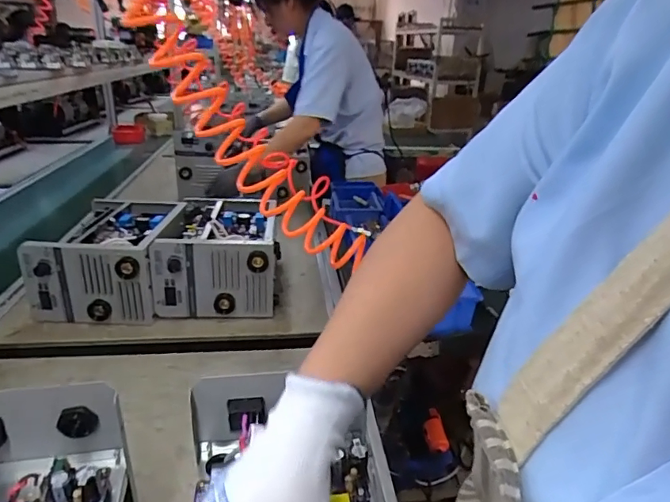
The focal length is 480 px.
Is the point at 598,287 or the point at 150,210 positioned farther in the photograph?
the point at 150,210

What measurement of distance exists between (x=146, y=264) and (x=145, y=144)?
69.59 inches

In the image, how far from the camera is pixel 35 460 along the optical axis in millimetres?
409

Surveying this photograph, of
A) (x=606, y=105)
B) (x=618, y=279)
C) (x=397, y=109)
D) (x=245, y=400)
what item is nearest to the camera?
(x=618, y=279)

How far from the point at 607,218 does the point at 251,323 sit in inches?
29.82

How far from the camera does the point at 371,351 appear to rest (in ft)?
1.019

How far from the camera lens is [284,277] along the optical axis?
3.611ft

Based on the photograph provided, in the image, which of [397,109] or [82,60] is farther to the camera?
[397,109]

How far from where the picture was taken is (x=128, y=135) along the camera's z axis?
238.1 cm

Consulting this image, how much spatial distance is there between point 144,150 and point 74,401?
209.5 cm

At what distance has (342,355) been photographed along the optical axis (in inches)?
12.06

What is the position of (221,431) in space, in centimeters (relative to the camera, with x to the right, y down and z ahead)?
(-10.2, 16.2, 42.9)

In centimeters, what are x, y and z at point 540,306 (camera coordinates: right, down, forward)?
(9.2, 2.5, 21.3)

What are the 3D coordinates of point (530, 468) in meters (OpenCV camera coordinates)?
(0.080, 0.089, 0.196)

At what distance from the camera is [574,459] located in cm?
18.4

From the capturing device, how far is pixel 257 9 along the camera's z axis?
1566mm

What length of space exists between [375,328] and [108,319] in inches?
27.92

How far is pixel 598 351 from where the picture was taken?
0.614 ft

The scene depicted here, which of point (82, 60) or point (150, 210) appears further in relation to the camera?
point (82, 60)

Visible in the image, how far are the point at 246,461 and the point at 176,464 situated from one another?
0.357 m

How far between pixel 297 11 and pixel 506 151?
157.2 centimetres

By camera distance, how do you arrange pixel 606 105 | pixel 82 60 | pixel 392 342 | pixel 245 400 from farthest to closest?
pixel 82 60 → pixel 245 400 → pixel 392 342 → pixel 606 105

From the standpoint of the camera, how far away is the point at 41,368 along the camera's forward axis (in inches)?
29.75
